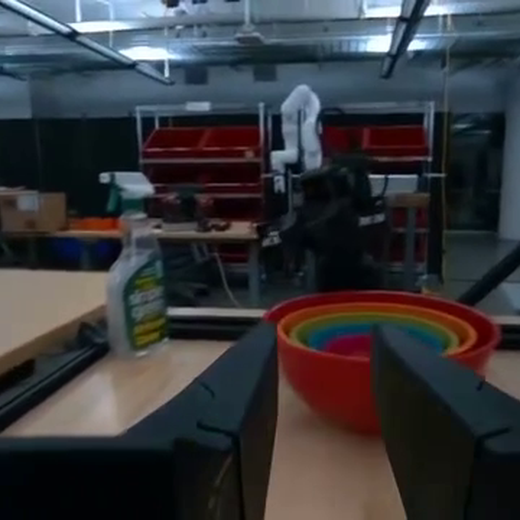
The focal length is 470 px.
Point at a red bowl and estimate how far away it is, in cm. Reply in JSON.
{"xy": [325, 376], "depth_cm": 44.7}
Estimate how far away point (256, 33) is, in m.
4.369
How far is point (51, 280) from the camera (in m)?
1.051
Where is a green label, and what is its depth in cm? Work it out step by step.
Position in the image: (142, 293)
Edge pixels: (140, 268), (149, 345)
Size in the image = sqrt((149 - 140)^2 + (345 - 268)^2) = 78 px
True size ≈ 12.1 cm
Depth = focal length * true size / size in the image = 470 * 12.1 / 78 = 72.9 cm
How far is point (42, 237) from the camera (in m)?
3.129
